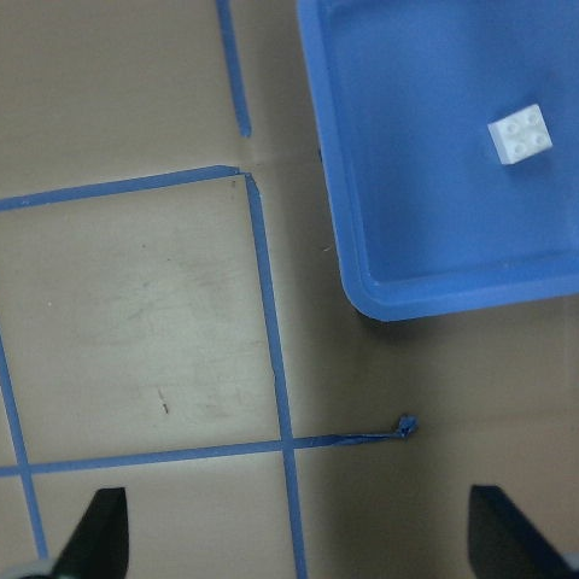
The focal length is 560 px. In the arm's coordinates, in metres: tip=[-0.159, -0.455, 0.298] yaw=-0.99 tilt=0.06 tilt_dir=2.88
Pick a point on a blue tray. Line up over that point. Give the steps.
Blue tray: pixel (445, 228)
Going straight down, the gripper lands at: (292, 303)
Error right in the image ≈ 0.122 m
Error up in the image ≈ 0.061 m
Image right, in the arm's axes = (cos(yaw), sin(yaw)) = (cos(-0.99), sin(-0.99)) = (0.549, -0.836)
Image up, in the arm's axes = (-sin(yaw), cos(yaw)) = (0.836, 0.549)
Move = error right · image right + error up · image up = 0.122 · (0.549, -0.836) + 0.061 · (0.836, 0.549) = (0.118, -0.069) m
New position = tip + move = (-0.159, -0.455) + (0.118, -0.069) = (-0.041, -0.524) m
Distance to move = √(0.118² + (-0.069)²) = 0.137 m
Lined up to begin with (within 0.02 m)? 0.137 ≥ 0.02, so no
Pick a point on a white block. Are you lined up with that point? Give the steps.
White block: pixel (521, 135)
Going straight down, the gripper lands at: (292, 303)
Error right in the image ≈ 0.169 m
Error up in the image ≈ 0.128 m
Image right, in the arm's axes = (cos(yaw), sin(yaw)) = (cos(-0.99), sin(-0.99)) = (0.549, -0.836)
Image up, in the arm's axes = (-sin(yaw), cos(yaw)) = (0.836, 0.549)
Move = error right · image right + error up · image up = 0.169 · (0.549, -0.836) + 0.128 · (0.836, 0.549) = (0.200, -0.071) m
New position = tip + move = (-0.159, -0.455) + (0.200, -0.071) = (0.041, -0.526) m
Distance to move = √(0.200² + (-0.071)²) = 0.212 m
Lined up (within 0.02 m)? 0.212 ≥ 0.02, so no
